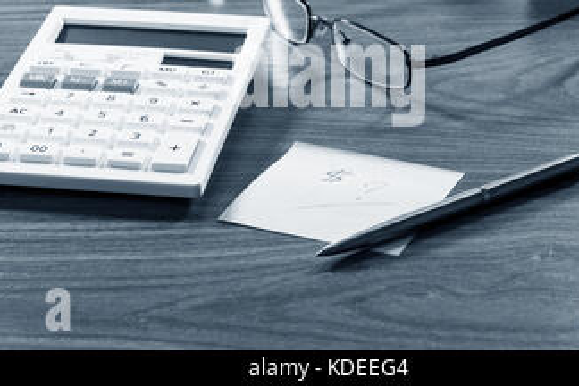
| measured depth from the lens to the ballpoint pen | 804 millimetres |
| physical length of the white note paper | 100 millimetres |
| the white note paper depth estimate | 821 millimetres |
